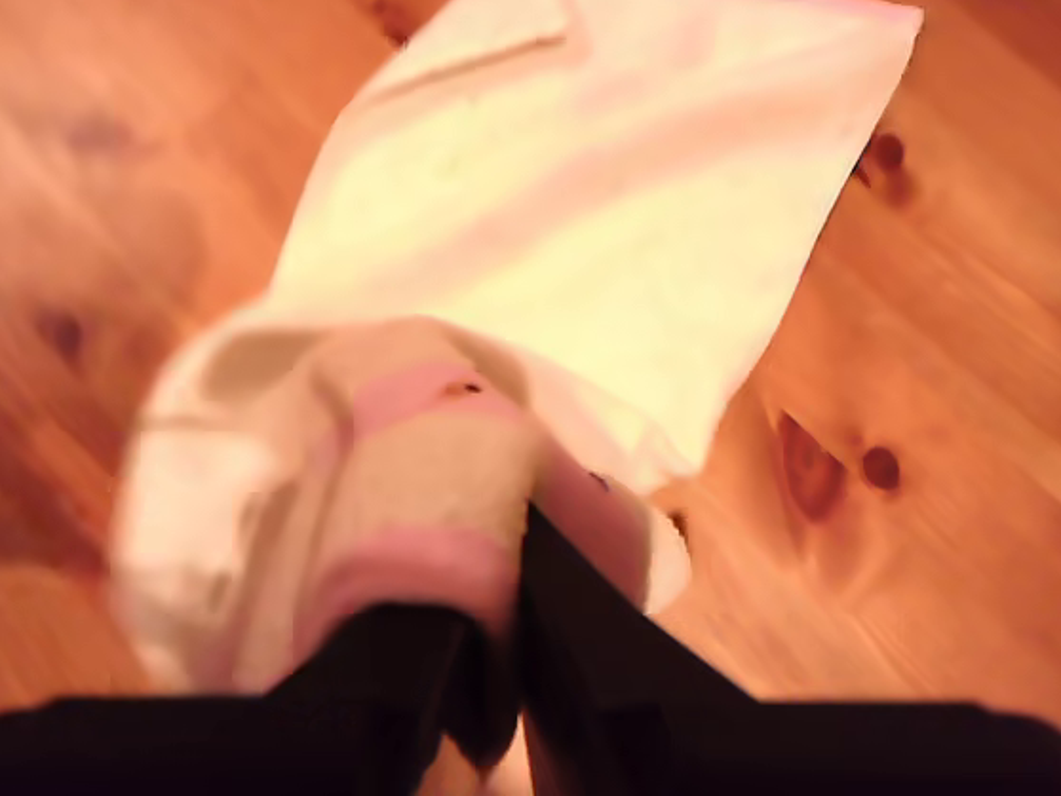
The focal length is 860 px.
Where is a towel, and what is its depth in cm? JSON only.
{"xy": [575, 196], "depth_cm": 35.2}
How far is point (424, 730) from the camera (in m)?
0.075
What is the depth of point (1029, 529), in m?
0.316
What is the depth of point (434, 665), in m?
0.084
